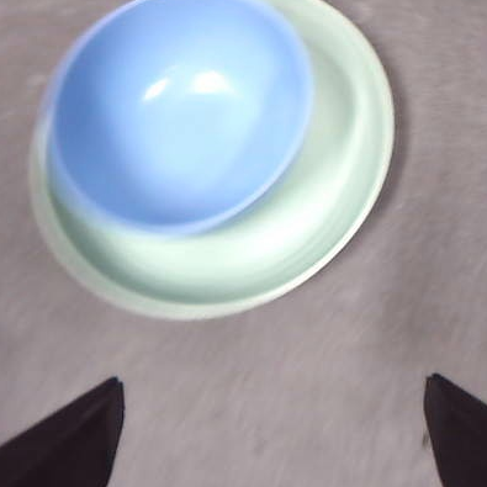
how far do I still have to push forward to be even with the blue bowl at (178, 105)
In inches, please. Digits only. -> 10.1
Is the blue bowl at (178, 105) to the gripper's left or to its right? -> left
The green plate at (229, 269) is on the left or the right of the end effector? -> left
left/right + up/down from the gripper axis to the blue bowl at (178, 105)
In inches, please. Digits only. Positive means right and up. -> [-2.4, 1.5]
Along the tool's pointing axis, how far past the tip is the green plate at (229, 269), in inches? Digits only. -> 7.2
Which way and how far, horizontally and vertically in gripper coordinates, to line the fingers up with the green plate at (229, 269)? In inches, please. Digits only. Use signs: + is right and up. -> [-1.0, -1.7]
